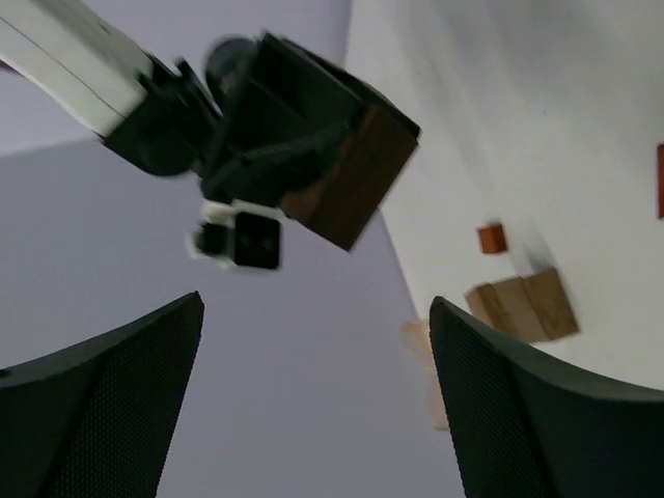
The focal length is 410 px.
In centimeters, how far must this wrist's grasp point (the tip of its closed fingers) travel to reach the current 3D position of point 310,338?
61.5

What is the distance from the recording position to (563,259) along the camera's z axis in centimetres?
34.8

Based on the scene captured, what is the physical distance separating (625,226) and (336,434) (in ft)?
1.858

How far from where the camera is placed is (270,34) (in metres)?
0.205

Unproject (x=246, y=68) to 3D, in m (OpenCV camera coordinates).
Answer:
(-0.045, -0.099, 0.218)

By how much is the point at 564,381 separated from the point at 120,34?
0.341 meters

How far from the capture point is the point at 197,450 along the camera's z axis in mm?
669

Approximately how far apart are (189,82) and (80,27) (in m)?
0.080

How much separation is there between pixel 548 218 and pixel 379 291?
1.494 feet

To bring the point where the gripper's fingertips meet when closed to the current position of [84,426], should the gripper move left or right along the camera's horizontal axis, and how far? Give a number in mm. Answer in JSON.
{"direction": "left", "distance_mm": 42}

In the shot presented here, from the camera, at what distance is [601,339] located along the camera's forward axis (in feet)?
1.076

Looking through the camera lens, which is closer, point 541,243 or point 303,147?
point 303,147

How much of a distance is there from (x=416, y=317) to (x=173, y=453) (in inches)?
19.01

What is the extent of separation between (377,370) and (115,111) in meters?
0.601

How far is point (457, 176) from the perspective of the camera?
49.5cm

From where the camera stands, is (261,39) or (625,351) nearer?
(261,39)

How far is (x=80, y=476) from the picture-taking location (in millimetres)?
78

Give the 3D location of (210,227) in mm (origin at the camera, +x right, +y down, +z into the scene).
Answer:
(-87, -17, 292)

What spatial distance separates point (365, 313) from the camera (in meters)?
0.770

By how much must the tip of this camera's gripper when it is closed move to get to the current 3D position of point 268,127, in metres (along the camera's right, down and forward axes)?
(-0.029, -0.087, 0.077)

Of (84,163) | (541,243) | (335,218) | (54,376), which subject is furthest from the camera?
(84,163)

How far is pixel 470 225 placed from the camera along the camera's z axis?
0.493 meters

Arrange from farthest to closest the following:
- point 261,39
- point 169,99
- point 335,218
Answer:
point 169,99 → point 261,39 → point 335,218

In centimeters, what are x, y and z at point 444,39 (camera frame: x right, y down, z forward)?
(12.6, -23.4, 44.4)

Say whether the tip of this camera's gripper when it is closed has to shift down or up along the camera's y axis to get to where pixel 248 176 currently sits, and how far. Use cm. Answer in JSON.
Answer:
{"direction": "up", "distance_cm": 6.1}

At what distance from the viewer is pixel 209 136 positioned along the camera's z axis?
0.300 meters

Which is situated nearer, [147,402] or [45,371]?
[45,371]
